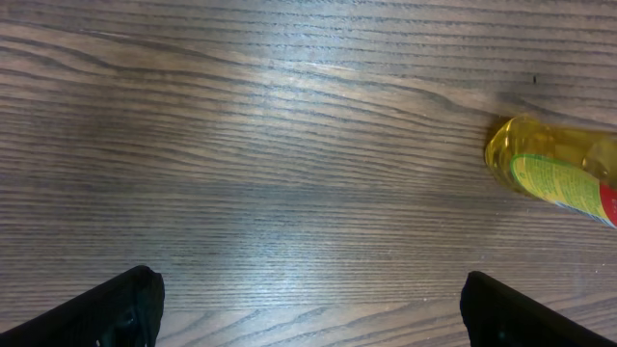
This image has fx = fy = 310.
How far from the camera would you say the surface at 226,164 is? Answer: Depth: 18.1 cm.
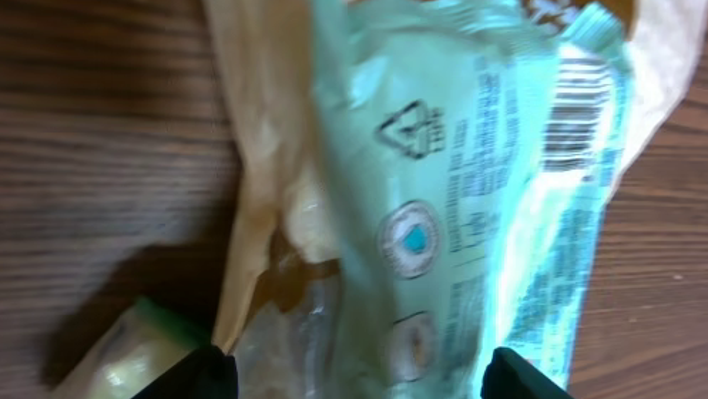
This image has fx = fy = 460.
How far from the camera would you say the surface at 89,349 is? Answer: Depth: 13.9 cm.
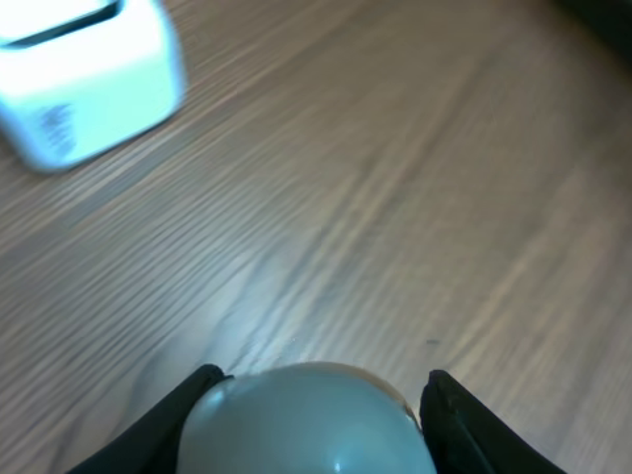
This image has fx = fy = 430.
How far from the camera would you say the surface at 598,354 is? Answer: Depth: 27.6 cm.
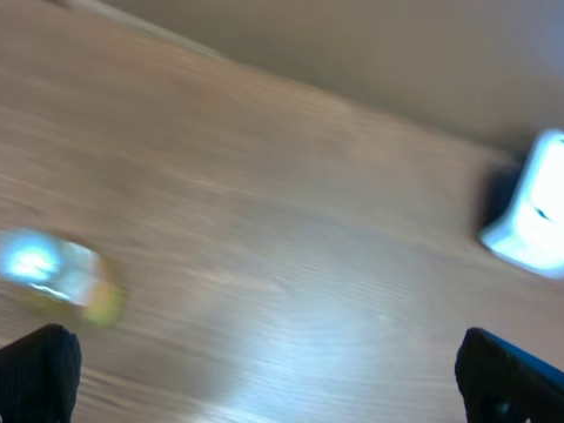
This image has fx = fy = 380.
How far from the camera would you say the surface at 228,34 is? Answer: Depth: 46.8 cm.
